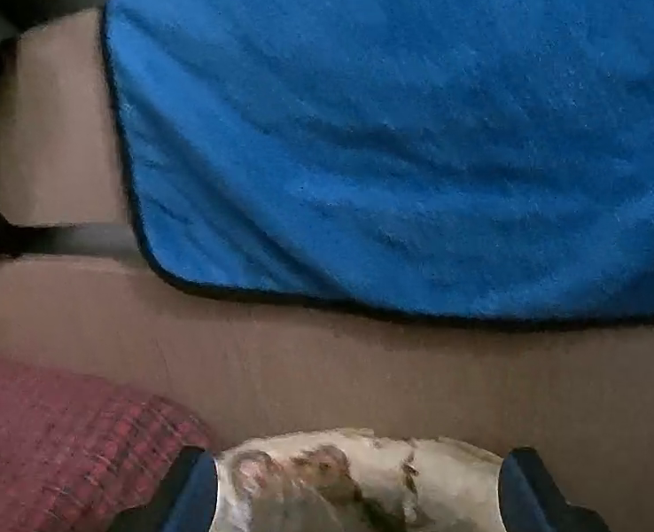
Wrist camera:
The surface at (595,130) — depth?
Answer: 19.0 centimetres.
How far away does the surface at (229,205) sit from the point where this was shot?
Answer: 25.5 centimetres.
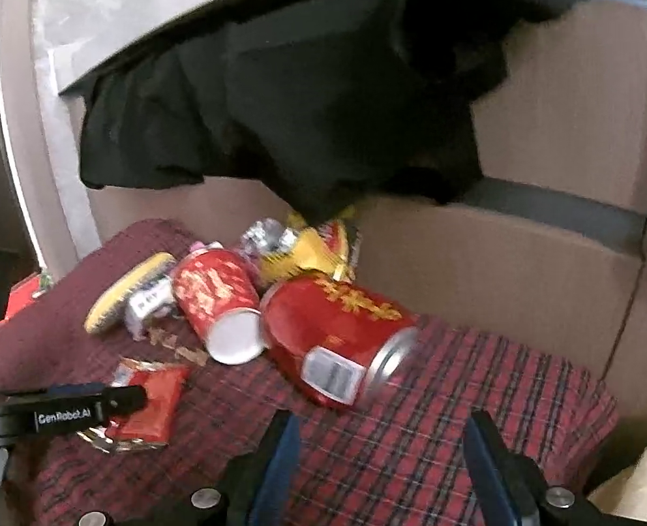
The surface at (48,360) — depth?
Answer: 32.7 centimetres.
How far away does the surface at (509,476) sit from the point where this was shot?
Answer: 7.5 centimetres.
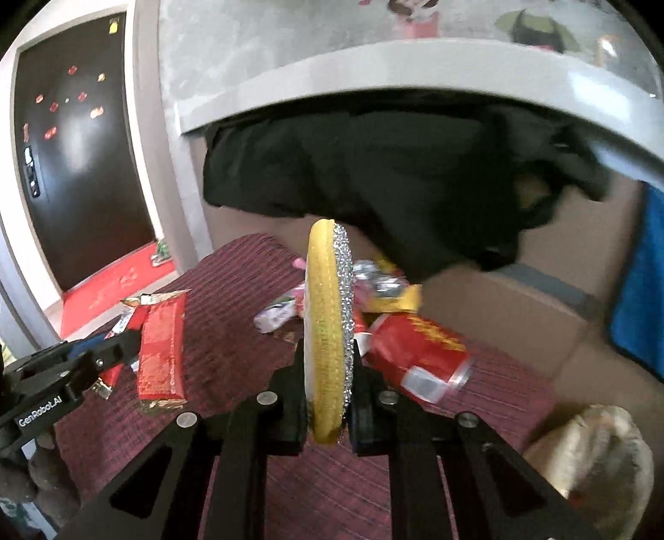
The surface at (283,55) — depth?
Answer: 71.1 centimetres.
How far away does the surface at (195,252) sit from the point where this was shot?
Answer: 77.4 centimetres.
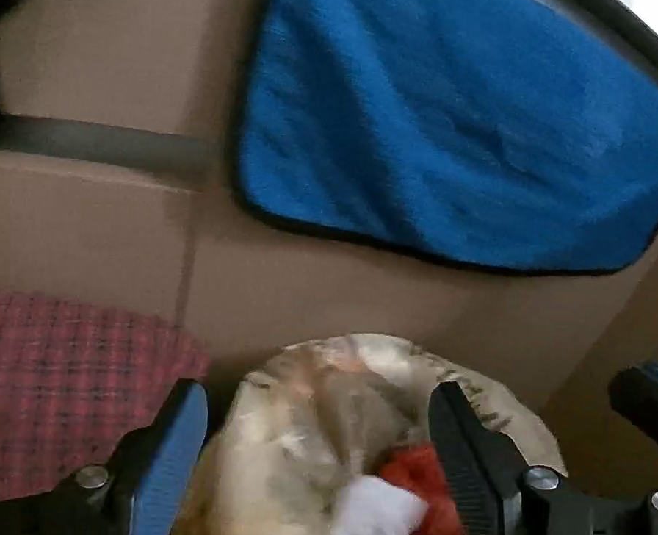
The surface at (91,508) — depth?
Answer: 6.2 centimetres.
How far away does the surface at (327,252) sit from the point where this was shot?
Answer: 27.4 centimetres.
